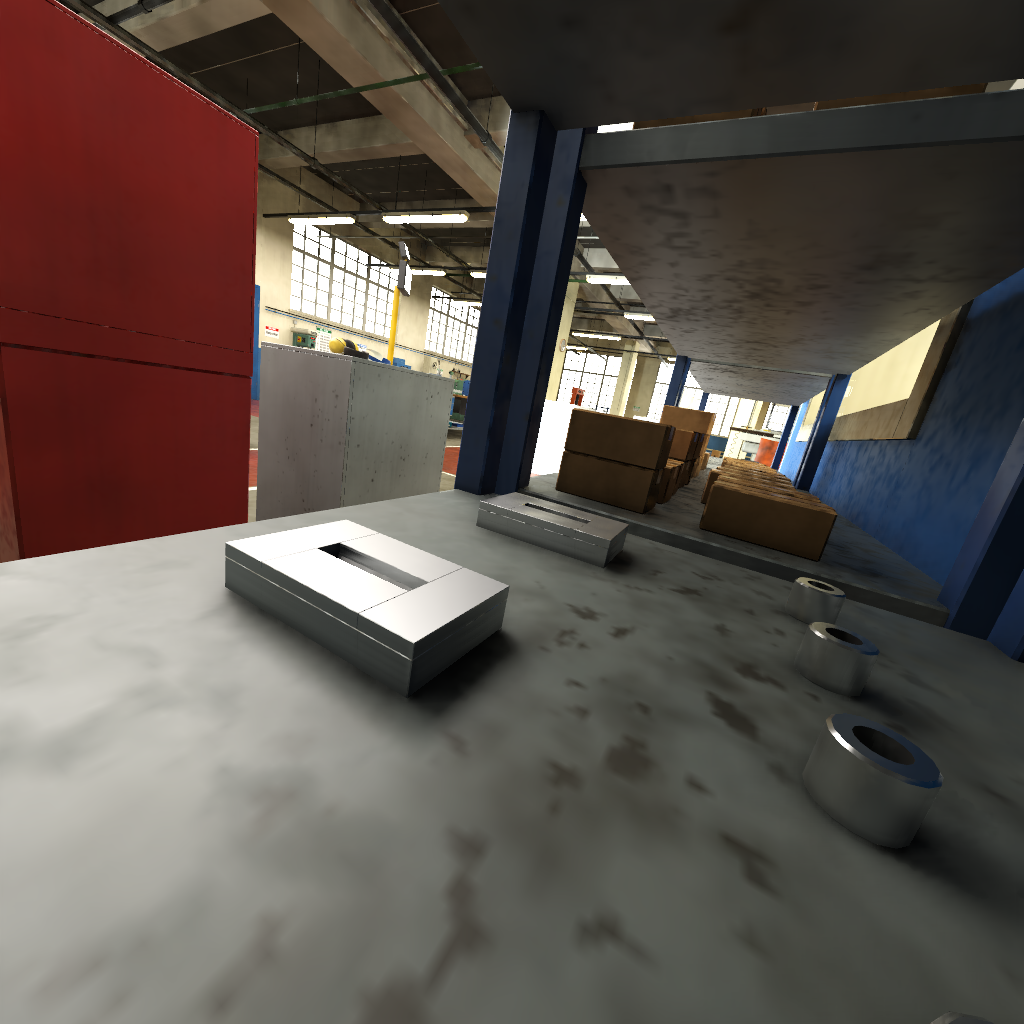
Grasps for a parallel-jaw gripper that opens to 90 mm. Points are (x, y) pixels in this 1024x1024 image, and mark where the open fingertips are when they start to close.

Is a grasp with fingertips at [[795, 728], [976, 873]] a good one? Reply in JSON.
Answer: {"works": true}

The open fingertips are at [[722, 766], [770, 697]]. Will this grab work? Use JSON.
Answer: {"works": false, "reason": "misses"}

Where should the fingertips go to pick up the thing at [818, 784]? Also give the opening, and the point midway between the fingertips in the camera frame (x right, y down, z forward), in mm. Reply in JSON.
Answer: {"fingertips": [[769, 735], [977, 868]], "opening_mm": 48, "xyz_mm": [100, 81, 122]}

